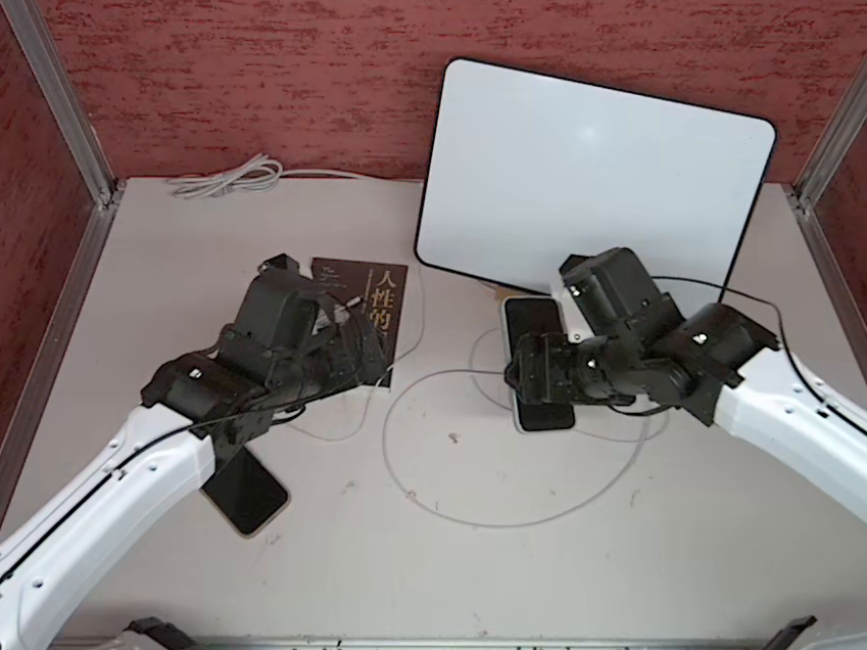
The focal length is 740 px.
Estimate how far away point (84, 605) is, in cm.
46.7
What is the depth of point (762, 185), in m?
0.91
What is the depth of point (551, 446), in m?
0.93
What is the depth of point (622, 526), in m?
0.92
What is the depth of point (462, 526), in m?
0.89
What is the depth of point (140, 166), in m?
1.25
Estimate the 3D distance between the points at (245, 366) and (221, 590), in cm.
43.1
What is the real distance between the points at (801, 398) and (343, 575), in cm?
57.4
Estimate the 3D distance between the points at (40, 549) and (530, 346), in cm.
44.2
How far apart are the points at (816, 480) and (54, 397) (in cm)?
90.0
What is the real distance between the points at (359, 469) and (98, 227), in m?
0.64
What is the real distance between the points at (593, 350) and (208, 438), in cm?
34.4
